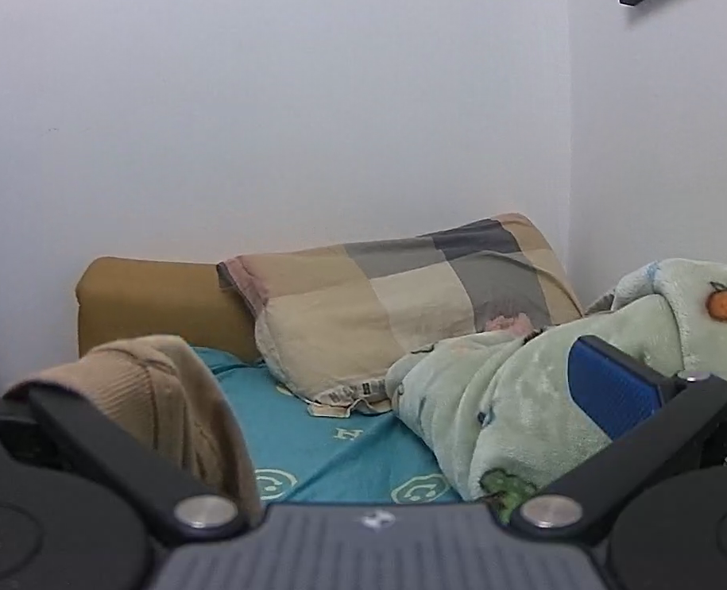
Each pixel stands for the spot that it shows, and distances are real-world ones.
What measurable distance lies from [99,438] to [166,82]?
132.6 centimetres

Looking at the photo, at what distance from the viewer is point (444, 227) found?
1.337 m

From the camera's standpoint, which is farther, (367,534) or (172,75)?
(172,75)

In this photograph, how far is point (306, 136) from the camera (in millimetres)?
1279

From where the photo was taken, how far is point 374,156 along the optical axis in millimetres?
1300

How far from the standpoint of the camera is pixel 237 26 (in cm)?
123.5

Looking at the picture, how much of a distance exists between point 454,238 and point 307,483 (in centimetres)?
69.2

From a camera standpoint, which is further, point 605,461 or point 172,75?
point 172,75

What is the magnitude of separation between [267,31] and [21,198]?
712 mm

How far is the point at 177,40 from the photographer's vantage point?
48.15 inches

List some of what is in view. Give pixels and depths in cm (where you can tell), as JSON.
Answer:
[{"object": "tan cloth", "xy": [156, 391]}, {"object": "checked pillow", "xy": [411, 297], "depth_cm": 108.2}]

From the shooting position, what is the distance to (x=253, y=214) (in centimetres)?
128.2

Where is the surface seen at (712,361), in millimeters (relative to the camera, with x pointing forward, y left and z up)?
(403, -269, -62)

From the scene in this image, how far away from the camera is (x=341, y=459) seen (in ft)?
2.388

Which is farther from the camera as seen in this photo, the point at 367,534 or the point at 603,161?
the point at 603,161

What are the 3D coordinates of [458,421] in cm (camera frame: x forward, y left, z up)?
(61.7, -9.9, -13.7)

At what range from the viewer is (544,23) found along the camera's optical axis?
1.309 m

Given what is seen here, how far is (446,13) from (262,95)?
484 millimetres
